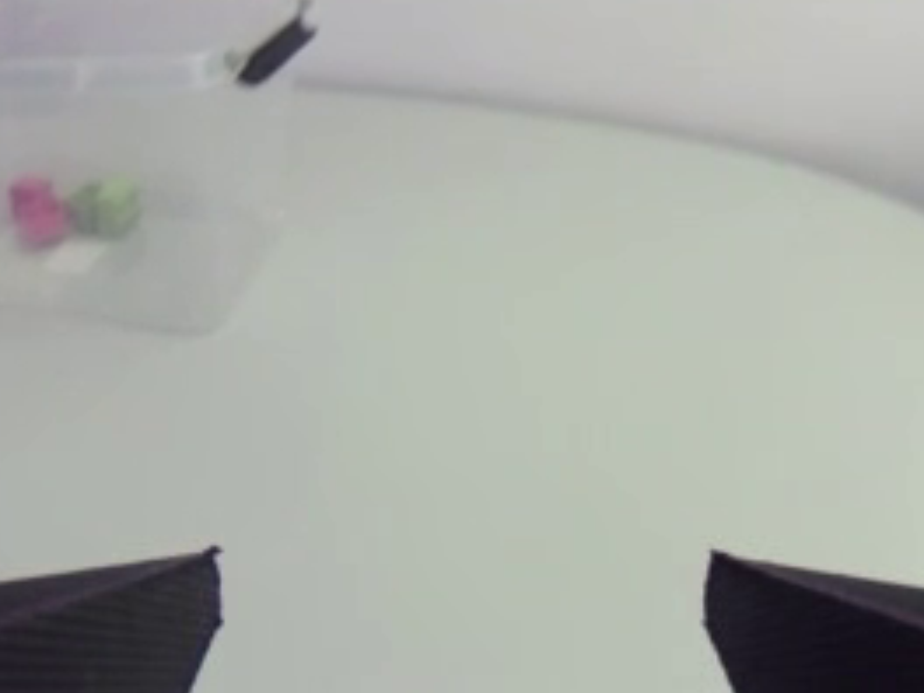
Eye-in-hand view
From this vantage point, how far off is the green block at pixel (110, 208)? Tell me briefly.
Around 41 cm.

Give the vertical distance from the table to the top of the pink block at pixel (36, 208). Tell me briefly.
Its top is 9 cm up.

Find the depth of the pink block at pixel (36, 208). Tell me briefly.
41 cm or so.

